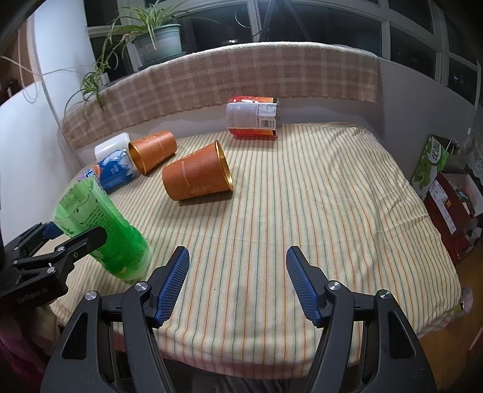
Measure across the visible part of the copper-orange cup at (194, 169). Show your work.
True size ≈ 5.6 cm
Edge pixels: (189, 154), (202, 195)
Size in pixels = √((202 − 189)² + (195 − 154)²) = 43 px
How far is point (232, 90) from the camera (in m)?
0.348
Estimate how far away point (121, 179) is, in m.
0.312
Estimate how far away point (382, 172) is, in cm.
23.7
